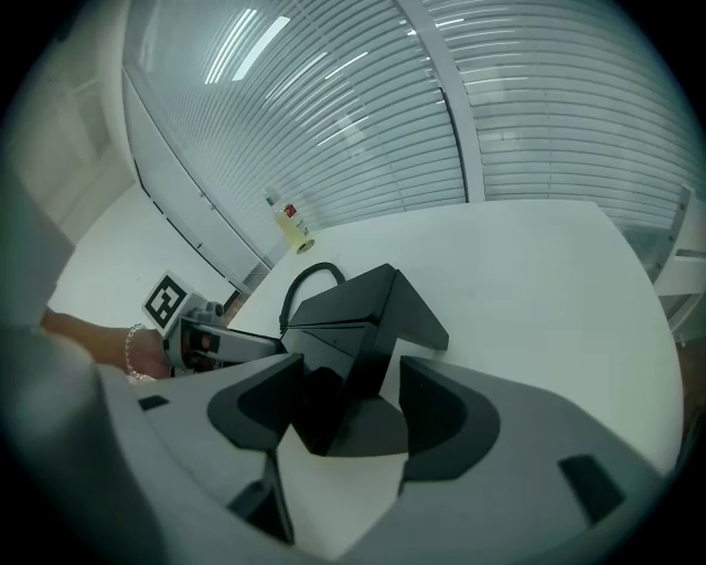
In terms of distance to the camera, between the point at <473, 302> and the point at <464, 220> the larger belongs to the point at <464, 220>.
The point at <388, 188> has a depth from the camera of 38.3cm.
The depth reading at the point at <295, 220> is 47.8cm.
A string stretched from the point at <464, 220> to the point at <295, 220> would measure 44.5cm.
